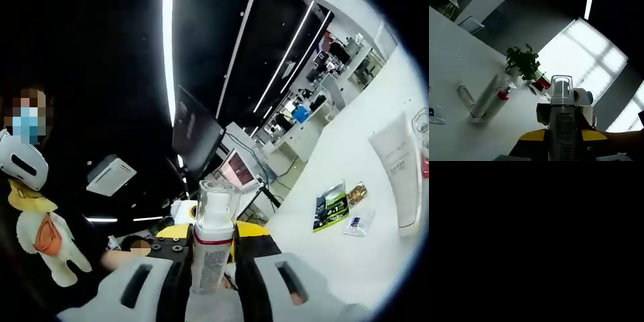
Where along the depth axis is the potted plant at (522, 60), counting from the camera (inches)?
Roughly 41.1 inches.
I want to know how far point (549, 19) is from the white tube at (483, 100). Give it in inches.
Roughly 119.3 inches.
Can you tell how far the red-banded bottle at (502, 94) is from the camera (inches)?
Roughly 12.5 inches.
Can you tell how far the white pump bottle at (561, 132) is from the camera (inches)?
Roughly 3.8 inches.
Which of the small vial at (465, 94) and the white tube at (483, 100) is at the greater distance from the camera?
The small vial.
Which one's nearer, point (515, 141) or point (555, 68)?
Point (515, 141).
